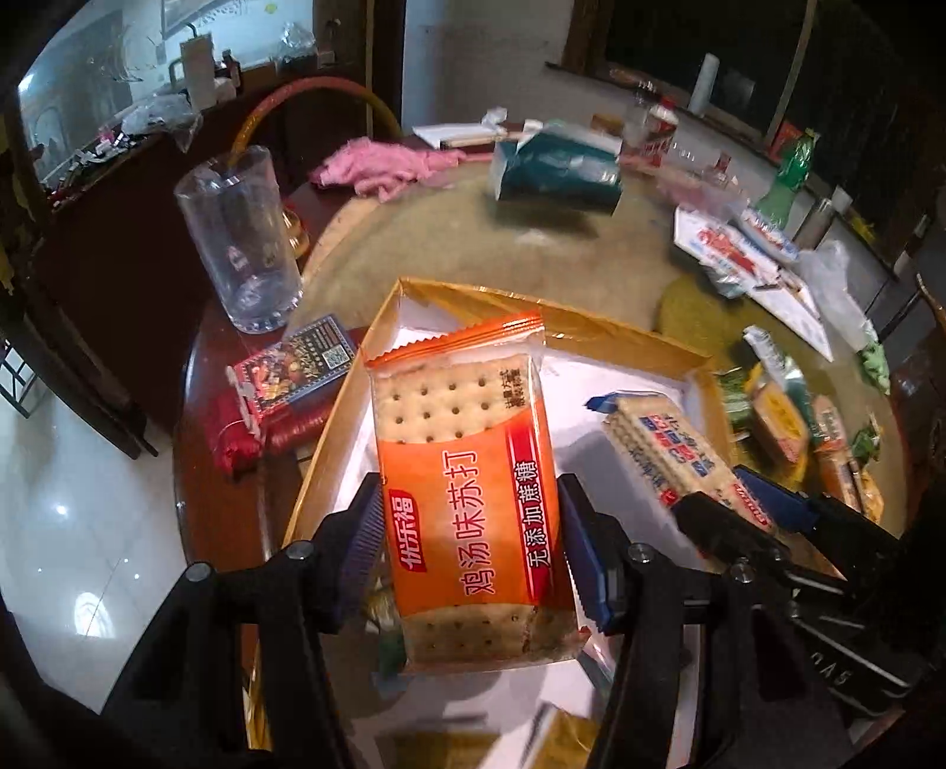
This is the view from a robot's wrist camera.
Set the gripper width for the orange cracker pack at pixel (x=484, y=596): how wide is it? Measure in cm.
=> Close to 5.2 cm.
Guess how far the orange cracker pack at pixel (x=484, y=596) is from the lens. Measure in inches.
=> That's 3.8 in.
